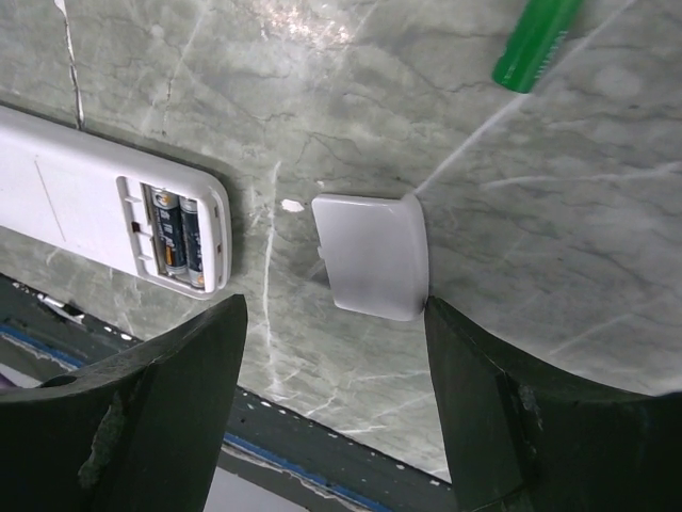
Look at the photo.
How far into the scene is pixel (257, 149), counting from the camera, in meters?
About 0.136 meters.
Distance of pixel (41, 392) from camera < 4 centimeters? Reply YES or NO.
NO.
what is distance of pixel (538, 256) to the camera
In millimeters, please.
About 128 millimeters.
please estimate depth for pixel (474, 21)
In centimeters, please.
About 9.6 centimeters.
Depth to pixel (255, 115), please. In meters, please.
About 0.129 meters.
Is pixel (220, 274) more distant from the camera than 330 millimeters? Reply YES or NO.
NO.
